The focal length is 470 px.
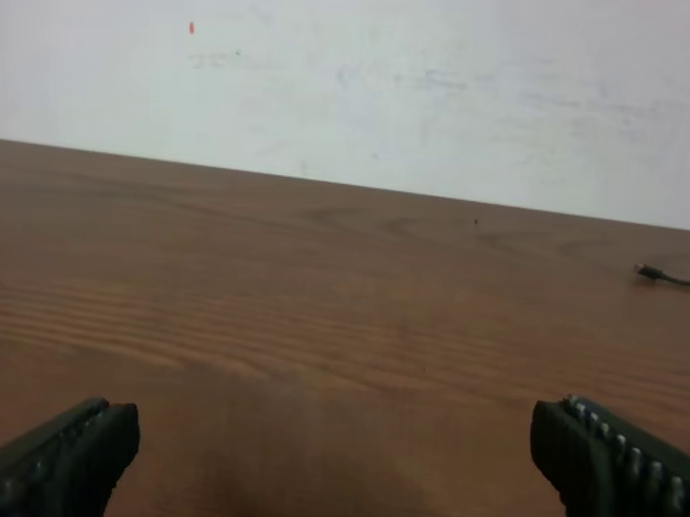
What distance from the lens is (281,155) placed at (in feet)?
1.988

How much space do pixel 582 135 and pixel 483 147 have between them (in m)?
0.119

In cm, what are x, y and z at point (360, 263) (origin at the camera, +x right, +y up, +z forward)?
(1.4, -0.5, 45.7)

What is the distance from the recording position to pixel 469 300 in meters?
0.426

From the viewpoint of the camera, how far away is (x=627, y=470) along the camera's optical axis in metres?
0.076

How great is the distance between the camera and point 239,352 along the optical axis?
0.336m

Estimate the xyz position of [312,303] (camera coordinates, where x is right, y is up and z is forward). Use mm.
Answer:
(-28, -38, 394)

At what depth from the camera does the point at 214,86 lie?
0.566 m

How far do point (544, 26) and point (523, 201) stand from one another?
0.695 ft

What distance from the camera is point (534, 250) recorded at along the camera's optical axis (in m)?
0.526

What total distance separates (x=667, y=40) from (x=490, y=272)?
33.2 cm

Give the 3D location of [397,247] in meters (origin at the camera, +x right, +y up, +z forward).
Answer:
(0.054, 0.011, 0.492)

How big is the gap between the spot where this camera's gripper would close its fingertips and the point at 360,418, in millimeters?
215

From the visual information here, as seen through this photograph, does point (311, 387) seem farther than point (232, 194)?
No

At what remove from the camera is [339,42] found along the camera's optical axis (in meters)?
0.533

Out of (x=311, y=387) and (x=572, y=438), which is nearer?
(x=572, y=438)

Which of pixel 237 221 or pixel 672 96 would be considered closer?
pixel 237 221

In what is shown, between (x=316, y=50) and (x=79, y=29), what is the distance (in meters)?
0.283

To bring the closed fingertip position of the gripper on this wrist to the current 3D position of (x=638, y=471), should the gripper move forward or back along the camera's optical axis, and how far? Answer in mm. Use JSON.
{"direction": "back", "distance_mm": 22}

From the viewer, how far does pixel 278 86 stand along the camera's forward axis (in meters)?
0.562

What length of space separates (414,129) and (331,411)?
0.392 m

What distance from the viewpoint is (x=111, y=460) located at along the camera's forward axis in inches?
3.77

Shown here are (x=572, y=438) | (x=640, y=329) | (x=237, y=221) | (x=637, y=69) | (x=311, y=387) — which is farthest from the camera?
(x=637, y=69)

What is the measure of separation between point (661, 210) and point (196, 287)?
598 mm

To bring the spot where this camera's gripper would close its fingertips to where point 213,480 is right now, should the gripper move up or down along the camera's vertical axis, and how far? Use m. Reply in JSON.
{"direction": "down", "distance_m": 0.087}

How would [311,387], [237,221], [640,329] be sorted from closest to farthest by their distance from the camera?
[311,387] < [640,329] < [237,221]

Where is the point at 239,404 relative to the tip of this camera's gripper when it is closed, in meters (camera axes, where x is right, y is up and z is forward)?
(-0.065, -0.059, 0.201)
